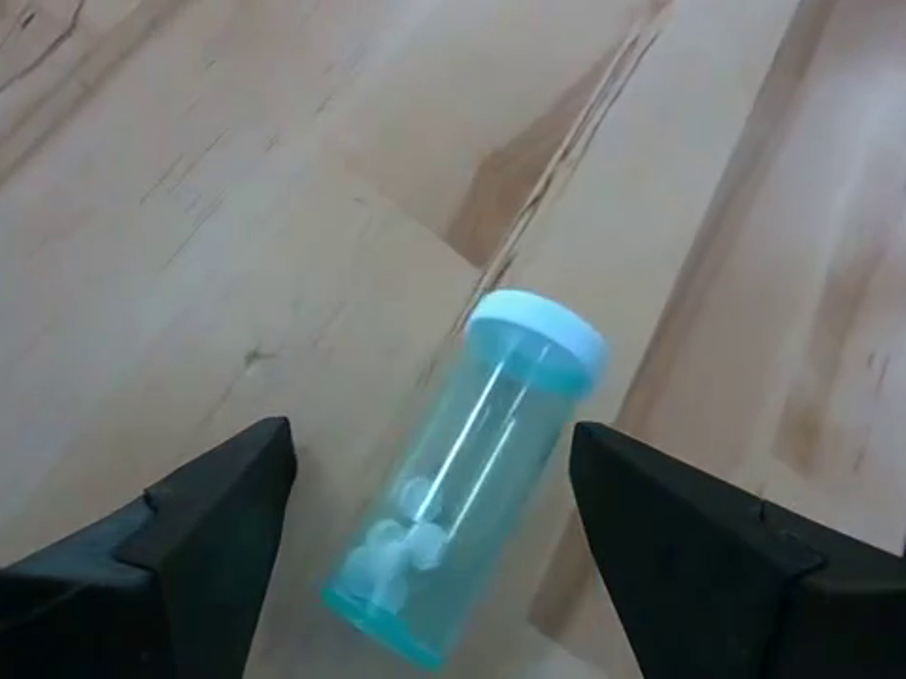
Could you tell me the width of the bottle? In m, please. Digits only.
0.025

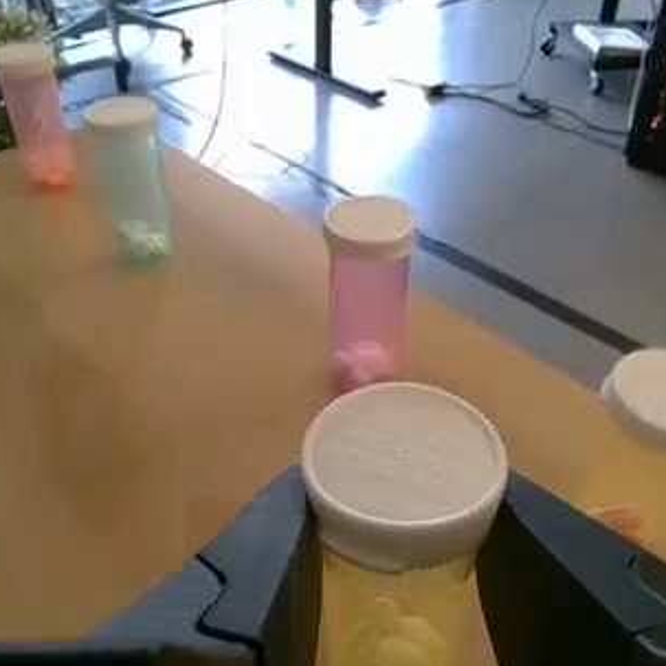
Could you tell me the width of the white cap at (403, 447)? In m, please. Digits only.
0.025

